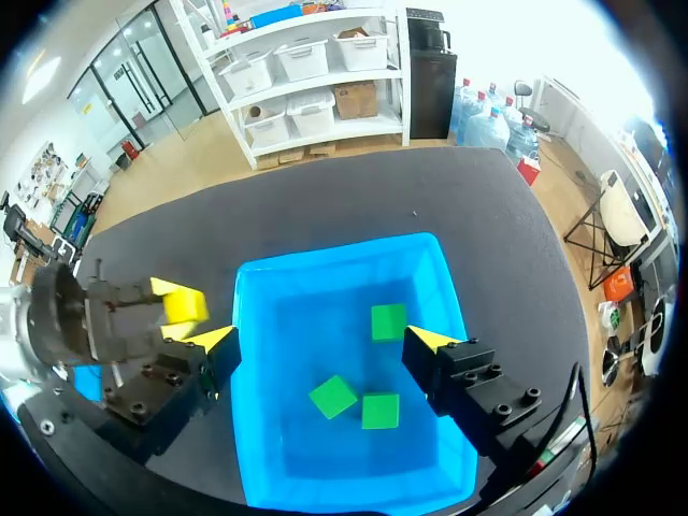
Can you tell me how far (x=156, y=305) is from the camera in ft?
0.890

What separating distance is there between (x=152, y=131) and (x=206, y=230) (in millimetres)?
4008

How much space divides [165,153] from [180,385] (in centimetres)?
350.0

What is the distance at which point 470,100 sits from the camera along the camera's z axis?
972 millimetres

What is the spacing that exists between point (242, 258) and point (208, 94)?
335.5cm

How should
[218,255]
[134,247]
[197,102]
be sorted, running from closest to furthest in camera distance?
[218,255] < [134,247] < [197,102]

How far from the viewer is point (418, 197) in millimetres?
277

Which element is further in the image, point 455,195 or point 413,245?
point 455,195

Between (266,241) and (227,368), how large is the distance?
0.679 feet

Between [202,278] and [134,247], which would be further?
[134,247]

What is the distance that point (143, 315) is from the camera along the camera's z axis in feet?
0.879

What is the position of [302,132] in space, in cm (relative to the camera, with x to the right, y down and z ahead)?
(-18.2, -76.7, 132.4)

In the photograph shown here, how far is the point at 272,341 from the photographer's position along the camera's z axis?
20.9cm

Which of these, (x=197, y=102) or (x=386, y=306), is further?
(x=197, y=102)

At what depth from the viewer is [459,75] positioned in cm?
96.6

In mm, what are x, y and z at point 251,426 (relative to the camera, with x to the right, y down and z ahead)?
(-64, 140, 134)

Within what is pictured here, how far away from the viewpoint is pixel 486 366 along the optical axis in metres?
0.070

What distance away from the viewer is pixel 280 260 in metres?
0.181

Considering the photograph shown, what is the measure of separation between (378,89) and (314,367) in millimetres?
1776

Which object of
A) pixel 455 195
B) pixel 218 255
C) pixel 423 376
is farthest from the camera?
pixel 218 255

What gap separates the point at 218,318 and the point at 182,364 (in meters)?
0.204

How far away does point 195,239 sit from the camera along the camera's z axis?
31.9 centimetres

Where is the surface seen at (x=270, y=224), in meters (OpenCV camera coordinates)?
(-0.082, -0.037, 0.299)
